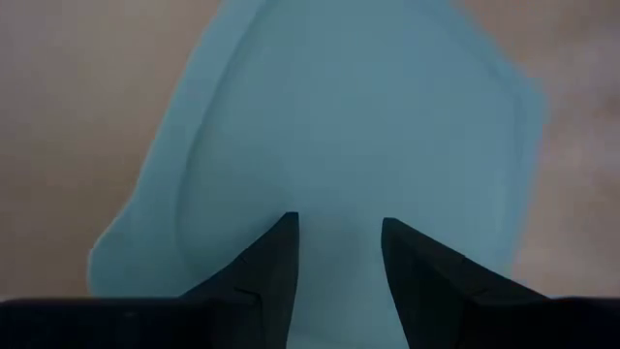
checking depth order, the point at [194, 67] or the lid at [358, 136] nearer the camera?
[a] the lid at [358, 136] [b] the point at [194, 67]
b
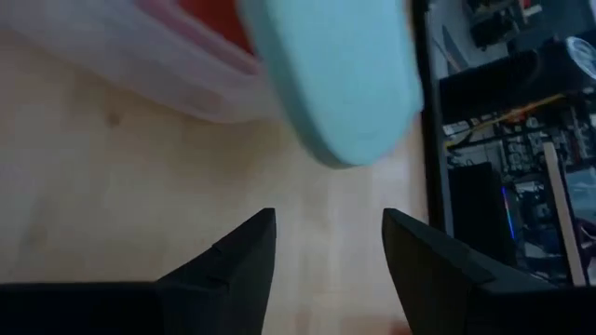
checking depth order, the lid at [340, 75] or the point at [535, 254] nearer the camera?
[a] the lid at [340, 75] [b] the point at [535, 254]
a
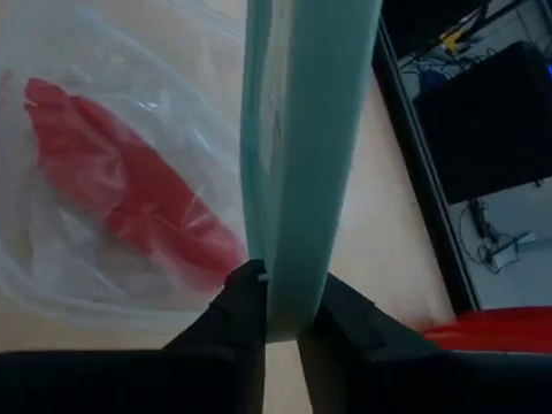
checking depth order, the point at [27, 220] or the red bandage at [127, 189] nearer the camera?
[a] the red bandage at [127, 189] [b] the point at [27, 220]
b
